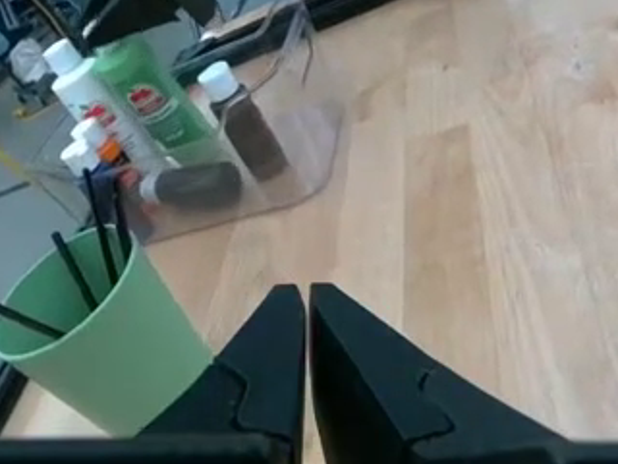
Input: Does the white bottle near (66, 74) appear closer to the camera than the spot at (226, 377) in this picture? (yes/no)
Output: No.
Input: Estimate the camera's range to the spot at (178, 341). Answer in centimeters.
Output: Around 31.6 cm.
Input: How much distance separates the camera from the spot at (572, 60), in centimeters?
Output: About 46.1 cm.
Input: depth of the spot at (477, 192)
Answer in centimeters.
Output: Close to 40.5 cm.
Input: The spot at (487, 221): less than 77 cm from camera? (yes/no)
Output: Yes.
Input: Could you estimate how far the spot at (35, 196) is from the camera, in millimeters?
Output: About 3100 mm from the camera.
